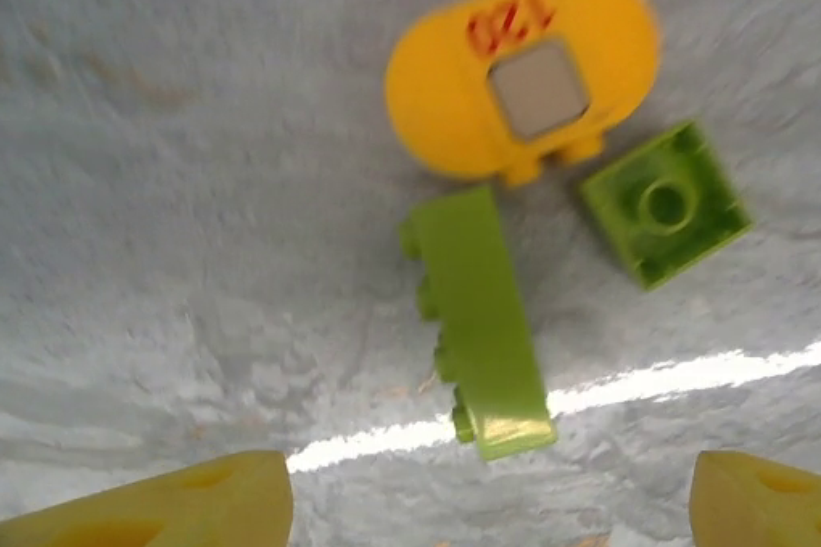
Which side of the long green brick at (x=477, y=320), left or right in the camera view, faces away from the small green square brick at (x=664, y=203)? left
Where should a robot be, right or left of the small green square brick at (x=664, y=203), to push it away from the side edge of the picture it's nearest? right
If a scanner read this picture from top to bottom, which of the small green square brick at (x=664, y=203) or the long green brick at (x=477, y=320) would get scanned last? the long green brick
